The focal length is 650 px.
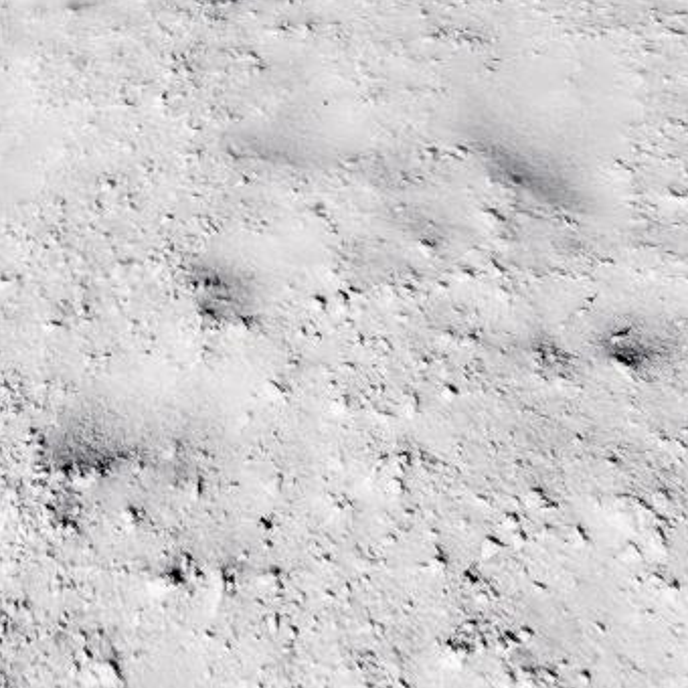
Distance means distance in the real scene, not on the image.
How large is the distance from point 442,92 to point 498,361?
2235 millimetres

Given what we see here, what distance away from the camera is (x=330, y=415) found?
3.33m

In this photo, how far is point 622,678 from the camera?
7.98ft

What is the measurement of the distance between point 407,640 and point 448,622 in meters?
0.18

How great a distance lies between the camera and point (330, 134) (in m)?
4.44

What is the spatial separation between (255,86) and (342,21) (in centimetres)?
97

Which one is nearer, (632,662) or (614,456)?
(632,662)

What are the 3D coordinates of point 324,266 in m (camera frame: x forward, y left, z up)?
(3.83, 0.09, 0.47)

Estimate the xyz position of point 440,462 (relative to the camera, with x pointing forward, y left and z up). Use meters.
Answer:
(3.05, -0.47, -0.54)

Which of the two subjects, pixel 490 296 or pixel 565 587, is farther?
pixel 490 296

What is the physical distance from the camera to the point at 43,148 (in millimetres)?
5070

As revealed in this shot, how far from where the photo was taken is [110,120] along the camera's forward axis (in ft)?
16.6

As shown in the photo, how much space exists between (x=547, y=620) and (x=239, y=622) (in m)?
1.28

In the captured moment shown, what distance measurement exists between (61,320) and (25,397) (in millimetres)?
489

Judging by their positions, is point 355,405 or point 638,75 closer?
point 355,405

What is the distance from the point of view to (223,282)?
396cm

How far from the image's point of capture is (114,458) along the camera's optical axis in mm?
3533

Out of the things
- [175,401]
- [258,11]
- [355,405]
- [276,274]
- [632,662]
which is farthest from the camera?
[258,11]

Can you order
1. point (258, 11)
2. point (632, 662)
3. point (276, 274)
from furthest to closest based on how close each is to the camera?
point (258, 11), point (276, 274), point (632, 662)

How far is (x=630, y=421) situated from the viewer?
9.53 ft

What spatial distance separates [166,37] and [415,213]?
10.1 feet

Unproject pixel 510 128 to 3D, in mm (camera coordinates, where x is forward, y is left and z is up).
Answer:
(4085, -1119, 1446)

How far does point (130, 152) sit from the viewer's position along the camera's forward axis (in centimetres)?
481
